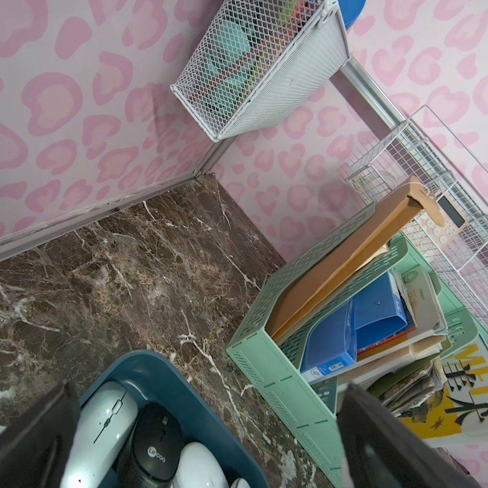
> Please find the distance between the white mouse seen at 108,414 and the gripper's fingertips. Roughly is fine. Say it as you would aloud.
Nine inches.
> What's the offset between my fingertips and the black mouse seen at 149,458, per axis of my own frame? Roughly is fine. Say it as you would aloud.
Left: two inches, down: eight inches, forward: three inches.
